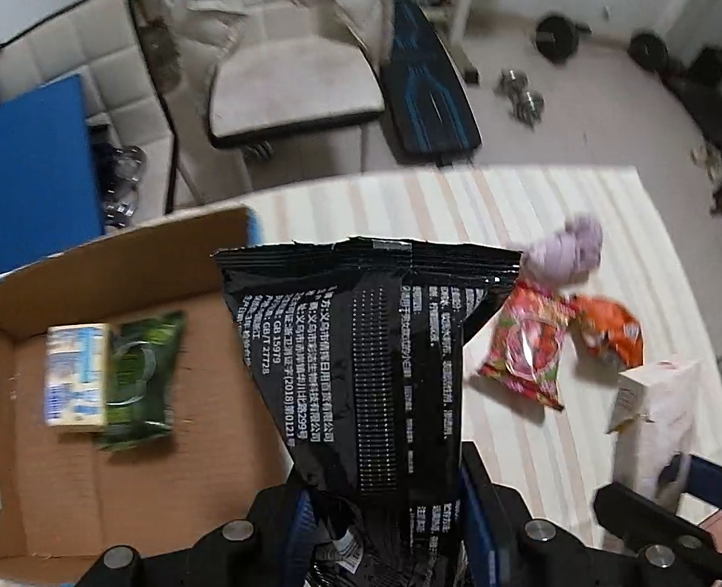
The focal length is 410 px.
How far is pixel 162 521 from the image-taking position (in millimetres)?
262

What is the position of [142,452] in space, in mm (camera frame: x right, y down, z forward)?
(-181, 124, 285)

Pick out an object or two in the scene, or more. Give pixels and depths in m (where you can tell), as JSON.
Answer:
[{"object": "red snack bag", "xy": [527, 345], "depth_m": 0.314}, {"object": "black foil packet", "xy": [375, 372], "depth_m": 0.088}, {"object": "orange bag", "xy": [611, 328], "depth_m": 0.308}, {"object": "blue board", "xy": [37, 171]}, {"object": "striped table", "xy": [516, 203], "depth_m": 0.402}, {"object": "green packet", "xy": [140, 381], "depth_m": 0.266}]

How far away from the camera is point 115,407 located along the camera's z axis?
261 millimetres

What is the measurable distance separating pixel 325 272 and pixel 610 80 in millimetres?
2309

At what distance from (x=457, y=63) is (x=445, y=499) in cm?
179.5

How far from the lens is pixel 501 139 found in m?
1.382

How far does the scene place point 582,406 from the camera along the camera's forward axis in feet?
1.042

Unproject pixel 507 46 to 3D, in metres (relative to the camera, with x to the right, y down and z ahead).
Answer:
(0.683, -1.231, 1.661)

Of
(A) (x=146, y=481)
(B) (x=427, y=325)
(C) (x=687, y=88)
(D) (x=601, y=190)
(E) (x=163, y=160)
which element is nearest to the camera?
(B) (x=427, y=325)

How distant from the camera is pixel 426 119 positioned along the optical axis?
1.236 meters

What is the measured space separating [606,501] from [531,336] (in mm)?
207

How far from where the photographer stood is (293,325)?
9.3 cm

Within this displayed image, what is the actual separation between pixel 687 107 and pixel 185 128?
101.00 inches

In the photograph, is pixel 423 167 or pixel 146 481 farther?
pixel 423 167

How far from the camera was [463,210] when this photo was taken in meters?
0.394

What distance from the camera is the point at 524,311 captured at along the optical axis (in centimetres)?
32.7
